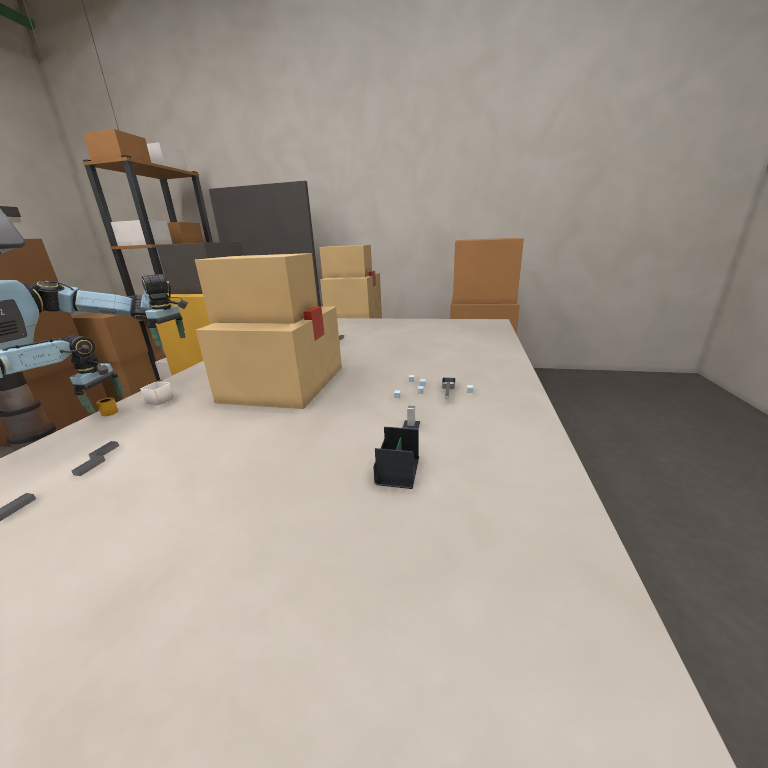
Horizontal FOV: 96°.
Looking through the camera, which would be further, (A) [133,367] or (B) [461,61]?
(A) [133,367]

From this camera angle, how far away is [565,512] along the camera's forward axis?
28.27 inches

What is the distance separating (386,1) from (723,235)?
352.4 centimetres

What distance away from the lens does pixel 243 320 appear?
48.81 inches

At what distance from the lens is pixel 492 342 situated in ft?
6.10

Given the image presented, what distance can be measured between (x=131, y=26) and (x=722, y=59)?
204.49 inches

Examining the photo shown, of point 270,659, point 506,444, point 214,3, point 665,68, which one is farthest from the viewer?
point 214,3

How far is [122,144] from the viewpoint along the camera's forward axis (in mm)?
2827

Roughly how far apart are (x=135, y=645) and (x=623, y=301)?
4138mm

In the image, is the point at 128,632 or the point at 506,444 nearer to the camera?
the point at 128,632

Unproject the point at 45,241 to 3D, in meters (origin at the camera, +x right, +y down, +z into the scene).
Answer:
(-3.748, -1.578, 3.821)

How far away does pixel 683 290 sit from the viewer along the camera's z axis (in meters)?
3.25

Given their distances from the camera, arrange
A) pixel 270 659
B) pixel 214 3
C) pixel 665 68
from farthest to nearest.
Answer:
pixel 214 3 → pixel 665 68 → pixel 270 659

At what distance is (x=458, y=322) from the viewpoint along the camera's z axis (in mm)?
2316

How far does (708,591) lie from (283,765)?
1825mm

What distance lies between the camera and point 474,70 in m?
2.95

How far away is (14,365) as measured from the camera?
985 mm

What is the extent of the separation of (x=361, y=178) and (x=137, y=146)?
76.85 inches

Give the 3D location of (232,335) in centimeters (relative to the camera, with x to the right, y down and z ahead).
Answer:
(-50.8, -16.3, 115.8)

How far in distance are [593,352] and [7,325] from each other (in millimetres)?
4273

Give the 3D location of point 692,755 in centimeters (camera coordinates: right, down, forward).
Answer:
(34.1, 41.1, 38.2)

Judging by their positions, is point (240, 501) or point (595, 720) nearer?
point (595, 720)

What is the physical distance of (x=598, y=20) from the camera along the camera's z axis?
2.68 meters
